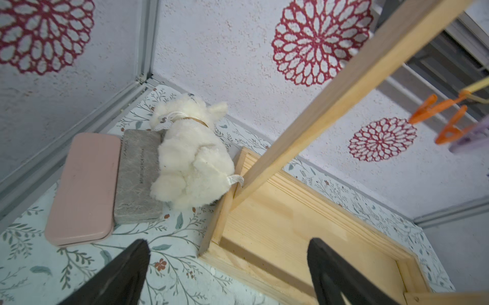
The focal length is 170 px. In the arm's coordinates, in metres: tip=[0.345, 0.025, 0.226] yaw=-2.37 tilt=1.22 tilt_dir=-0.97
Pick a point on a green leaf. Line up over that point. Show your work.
Green leaf: at (38, 269)
Where the gripper would land: (166, 285)
Offset right in the picture ~ -0.151 m
Offset up in the picture ~ 0.008 m
Picture right, in the arm's axes = (cos(yaw), sin(yaw)) = (cos(-2.37), sin(-2.37)) = (-0.717, -0.697)
Picture up, in the arm's axes = (-sin(yaw), cos(yaw)) = (0.697, -0.717)
Move = offset right * picture right + offset up * picture up = -0.151 * (-0.717, -0.697) + 0.008 * (0.697, -0.717) = (0.114, 0.100) m
Target = tip + move = (0.345, 0.025) + (0.114, 0.100) = (0.459, 0.125) m
Distance to move = sqrt(0.114**2 + 0.100**2) = 0.152 m
Lined up before the move (within 0.02 m)? 0.152 >= 0.02, so no
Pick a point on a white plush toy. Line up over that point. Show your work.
White plush toy: at (192, 182)
Where the gripper would land: (166, 285)
Offset right in the picture ~ -0.001 m
Offset up in the picture ~ 0.117 m
Picture right, in the arm's axes = (cos(yaw), sin(yaw)) = (cos(-2.37), sin(-2.37)) = (-0.717, -0.697)
Picture up, in the arm's axes = (-sin(yaw), cos(yaw)) = (0.697, -0.717)
Move = offset right * picture right + offset up * picture up = -0.001 * (-0.717, -0.697) + 0.117 * (0.697, -0.717) = (0.082, -0.083) m
Target = tip + move = (0.345, 0.025) + (0.082, -0.083) = (0.427, -0.058) m
Distance to move = sqrt(0.082**2 + (-0.083)**2) = 0.117 m
Lined up before the move (within 0.02 m)? 0.117 >= 0.02, so no
